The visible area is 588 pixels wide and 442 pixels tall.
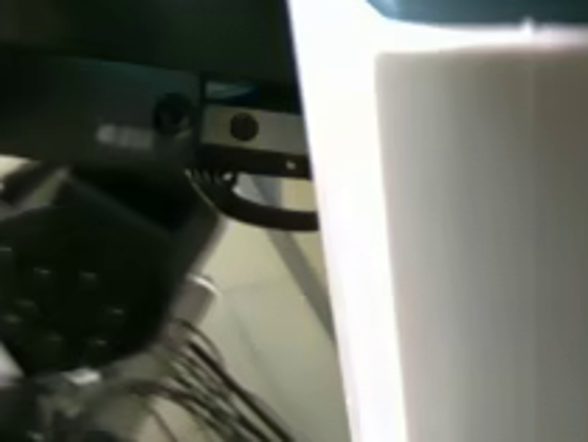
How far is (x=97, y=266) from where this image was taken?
0.291 meters

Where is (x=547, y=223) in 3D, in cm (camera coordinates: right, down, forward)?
(1.4, 0.0, 4.9)

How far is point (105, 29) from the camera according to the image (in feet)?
0.665

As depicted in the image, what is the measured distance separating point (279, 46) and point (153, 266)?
106mm

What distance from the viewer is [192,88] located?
0.201m

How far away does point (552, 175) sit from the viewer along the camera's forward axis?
4.8cm

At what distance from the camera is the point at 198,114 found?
201 mm

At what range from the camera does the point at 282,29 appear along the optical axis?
19.9 centimetres

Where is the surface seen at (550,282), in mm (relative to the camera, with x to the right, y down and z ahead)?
(14, 3, 50)

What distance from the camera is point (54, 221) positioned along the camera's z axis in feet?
0.943

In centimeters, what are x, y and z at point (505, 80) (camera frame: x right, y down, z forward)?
(1.1, -0.7, 4.6)

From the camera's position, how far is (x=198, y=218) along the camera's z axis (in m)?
0.285

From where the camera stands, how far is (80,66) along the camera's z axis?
0.202 meters
